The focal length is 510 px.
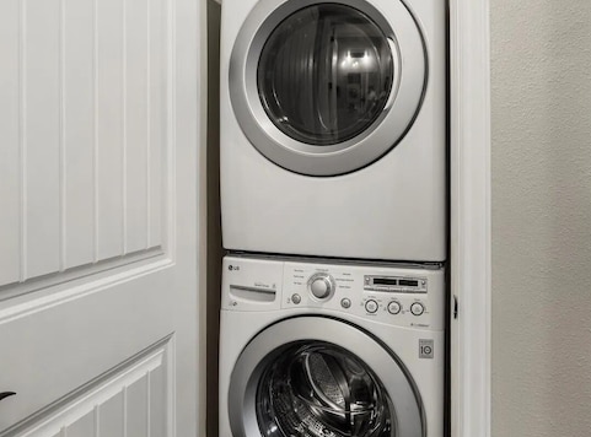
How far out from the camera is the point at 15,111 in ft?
2.55

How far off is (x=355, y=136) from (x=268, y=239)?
1.21 ft

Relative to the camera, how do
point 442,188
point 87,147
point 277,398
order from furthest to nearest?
1. point 277,398
2. point 442,188
3. point 87,147

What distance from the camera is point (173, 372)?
122cm

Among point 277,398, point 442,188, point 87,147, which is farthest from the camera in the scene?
point 277,398

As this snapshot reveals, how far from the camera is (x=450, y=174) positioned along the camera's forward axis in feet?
4.14

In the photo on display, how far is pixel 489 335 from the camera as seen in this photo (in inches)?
38.8

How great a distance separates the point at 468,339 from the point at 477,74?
1.73 ft

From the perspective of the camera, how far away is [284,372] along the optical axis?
1463 mm

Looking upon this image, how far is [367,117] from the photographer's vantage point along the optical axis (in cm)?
130

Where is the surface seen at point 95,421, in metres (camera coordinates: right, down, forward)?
(-0.37, 0.38, 0.98)

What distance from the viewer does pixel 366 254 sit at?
1307 mm

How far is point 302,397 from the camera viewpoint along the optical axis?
1.49 metres

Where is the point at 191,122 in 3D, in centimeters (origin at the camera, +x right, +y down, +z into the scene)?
(-26, -24, 126)

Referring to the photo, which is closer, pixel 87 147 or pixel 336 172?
pixel 87 147

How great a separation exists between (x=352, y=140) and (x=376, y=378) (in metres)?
0.61

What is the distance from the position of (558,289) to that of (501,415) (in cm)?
27

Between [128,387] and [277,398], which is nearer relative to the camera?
[128,387]

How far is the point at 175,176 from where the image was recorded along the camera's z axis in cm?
120

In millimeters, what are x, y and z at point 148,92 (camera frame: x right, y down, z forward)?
(-312, -268, 1087)

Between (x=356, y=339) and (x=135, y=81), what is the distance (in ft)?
2.60

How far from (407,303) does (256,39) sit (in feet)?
2.64

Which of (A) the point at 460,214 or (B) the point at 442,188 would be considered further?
(B) the point at 442,188
